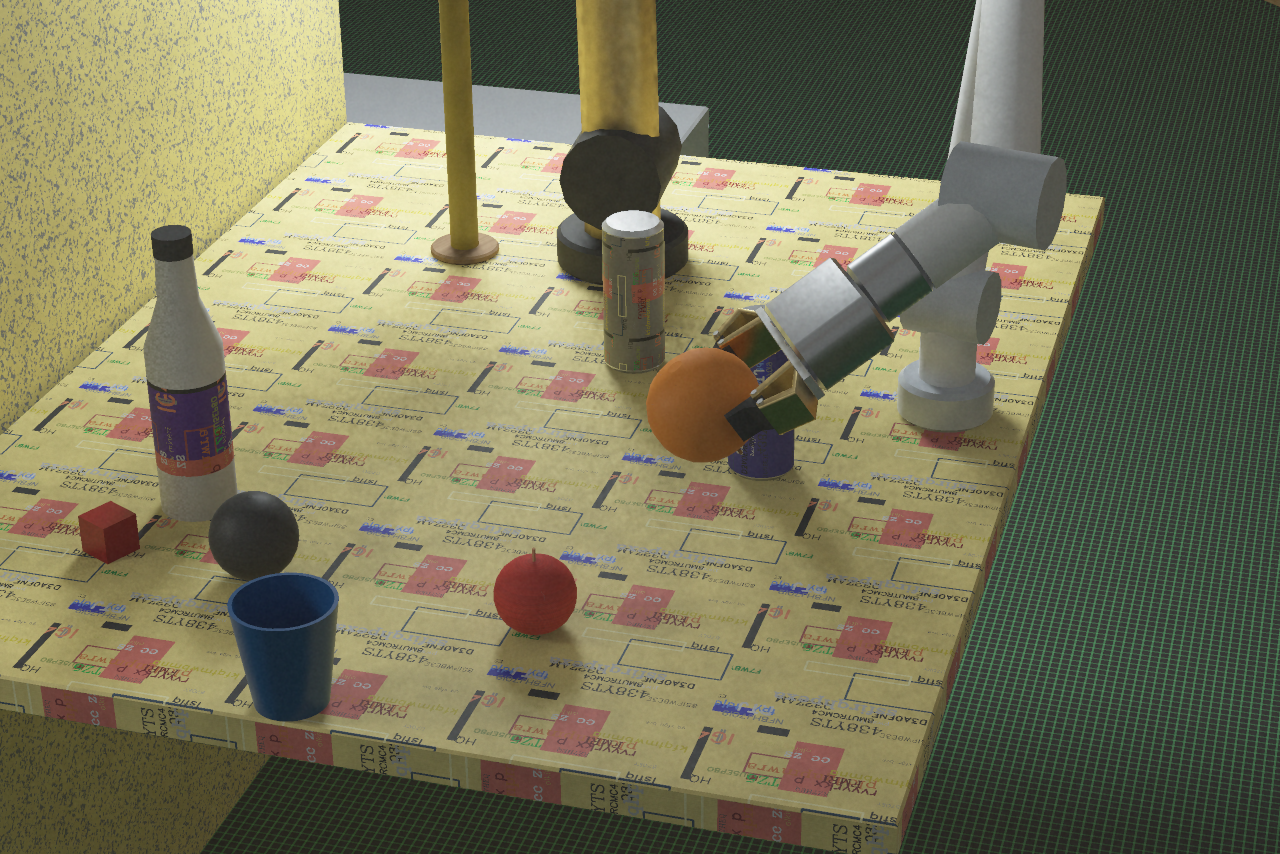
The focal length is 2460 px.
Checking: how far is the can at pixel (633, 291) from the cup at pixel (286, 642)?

0.58m

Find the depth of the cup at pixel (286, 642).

1.63m

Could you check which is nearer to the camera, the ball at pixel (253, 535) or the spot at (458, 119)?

The ball at pixel (253, 535)

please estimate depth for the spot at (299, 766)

2.70m

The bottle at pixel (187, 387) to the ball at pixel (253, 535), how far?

0.14m

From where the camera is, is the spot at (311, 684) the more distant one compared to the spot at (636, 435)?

Nope

